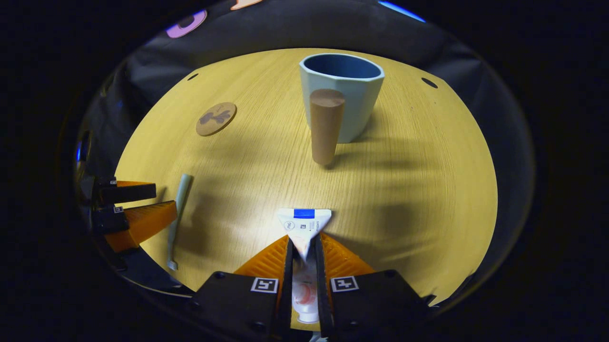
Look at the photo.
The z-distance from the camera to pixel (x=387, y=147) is 16.8 cm.
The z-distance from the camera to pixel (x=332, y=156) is 13.2 cm.
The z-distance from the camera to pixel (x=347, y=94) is 9.6 cm.
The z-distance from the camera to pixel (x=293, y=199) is 15.5 cm.
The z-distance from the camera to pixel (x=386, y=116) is 18.6 cm.
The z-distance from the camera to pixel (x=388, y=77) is 23.2 cm.
